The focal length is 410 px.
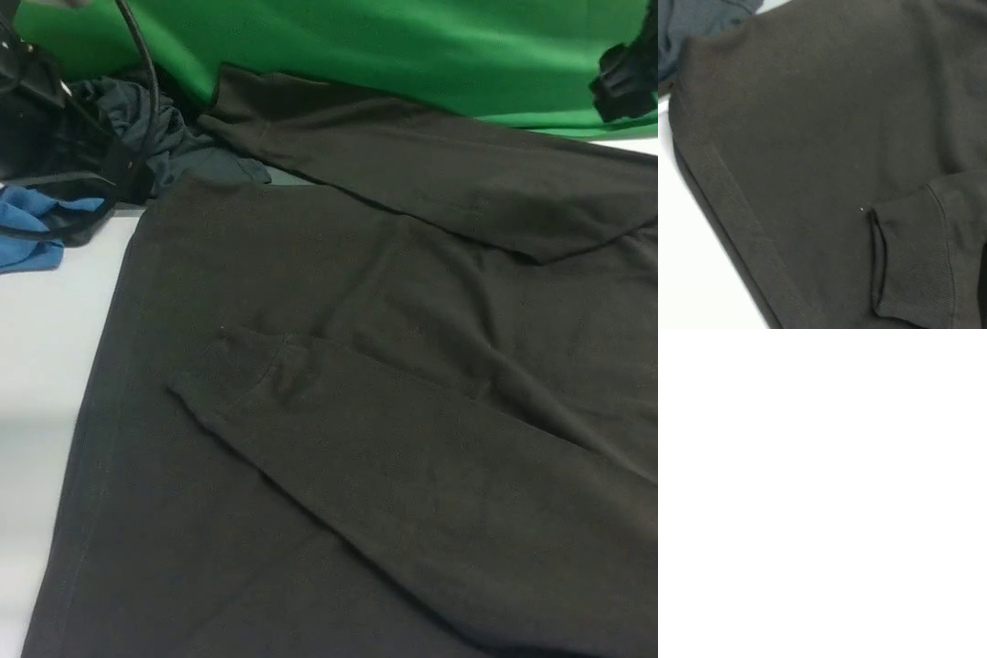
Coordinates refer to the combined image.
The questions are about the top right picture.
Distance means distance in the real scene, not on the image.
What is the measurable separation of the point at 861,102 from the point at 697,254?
162 millimetres

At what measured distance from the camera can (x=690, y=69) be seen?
314 mm

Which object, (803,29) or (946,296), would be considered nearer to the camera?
(946,296)

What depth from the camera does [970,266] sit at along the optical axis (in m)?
0.294

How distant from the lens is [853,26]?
0.344m

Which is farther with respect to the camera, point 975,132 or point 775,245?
point 975,132

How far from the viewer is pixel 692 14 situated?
326 mm

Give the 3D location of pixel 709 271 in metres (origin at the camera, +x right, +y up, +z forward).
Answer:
(-0.074, -0.071, 0.281)

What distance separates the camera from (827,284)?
283 mm

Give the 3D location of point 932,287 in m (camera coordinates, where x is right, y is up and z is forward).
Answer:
(0.078, -0.088, 0.288)

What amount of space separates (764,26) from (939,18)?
0.490 ft

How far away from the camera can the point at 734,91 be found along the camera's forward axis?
0.317 m

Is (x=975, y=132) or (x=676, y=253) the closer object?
(x=676, y=253)

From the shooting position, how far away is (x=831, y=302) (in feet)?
0.917

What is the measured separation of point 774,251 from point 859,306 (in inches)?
2.72

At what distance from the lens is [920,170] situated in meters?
0.312

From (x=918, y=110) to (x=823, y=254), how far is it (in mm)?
137
